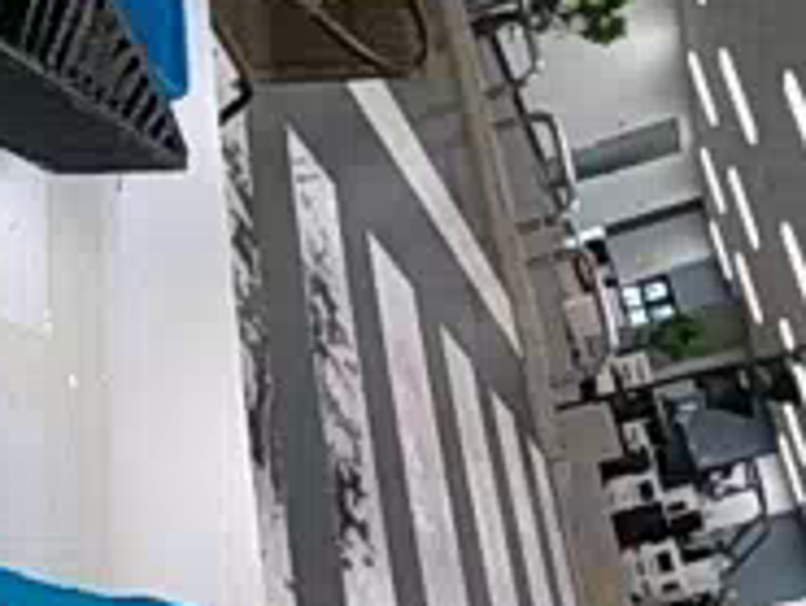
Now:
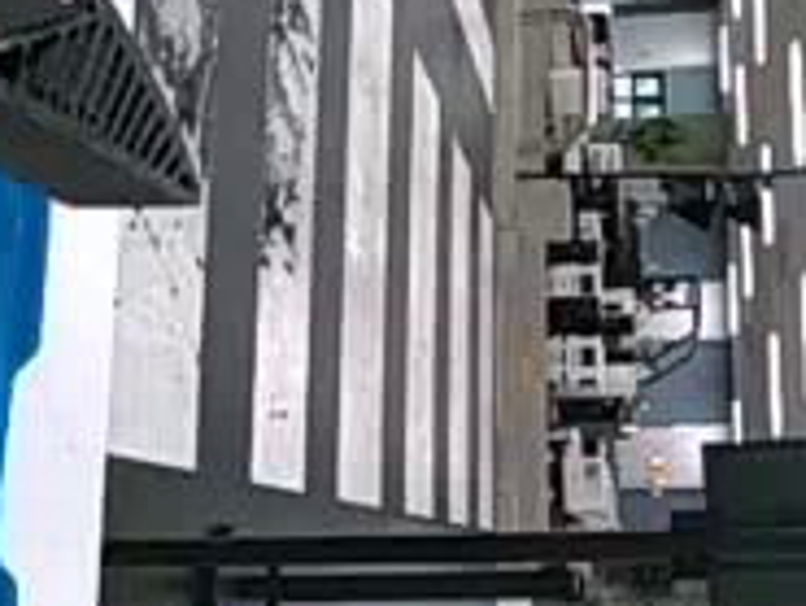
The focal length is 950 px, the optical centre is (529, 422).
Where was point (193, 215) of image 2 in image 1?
[277, 541]
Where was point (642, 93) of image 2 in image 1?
[652, 298]
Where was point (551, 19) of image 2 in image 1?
[555, 260]
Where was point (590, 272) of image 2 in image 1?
[646, 479]
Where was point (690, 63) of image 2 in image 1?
[689, 260]
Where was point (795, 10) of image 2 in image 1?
[775, 196]
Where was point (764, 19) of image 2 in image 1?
[749, 209]
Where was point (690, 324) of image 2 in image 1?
[756, 504]
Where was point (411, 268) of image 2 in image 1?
[478, 524]
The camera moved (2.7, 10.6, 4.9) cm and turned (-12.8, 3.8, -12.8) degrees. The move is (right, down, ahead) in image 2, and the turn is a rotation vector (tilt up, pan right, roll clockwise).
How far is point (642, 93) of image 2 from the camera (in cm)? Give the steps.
Match in image 1: (652, 298)
Lens distortion: small
With the camera's turn undone = (652, 298) rotated by (12.8, -3.8, 12.8) degrees = (643, 101)
Shift in y = 101 - 93 = 8 px, too small to triangulate
Depth by eye ≈ 786.1 cm
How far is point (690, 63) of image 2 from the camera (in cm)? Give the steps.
Match in image 1: (689, 260)
Lens distortion: small
With the camera's turn undone = (689, 260) rotated by (12.8, -3.8, 12.8) degrees = (691, 70)
Shift in y = 70 - 63 = 7 px, too small to triangulate
Depth by eye ≈ 781.4 cm
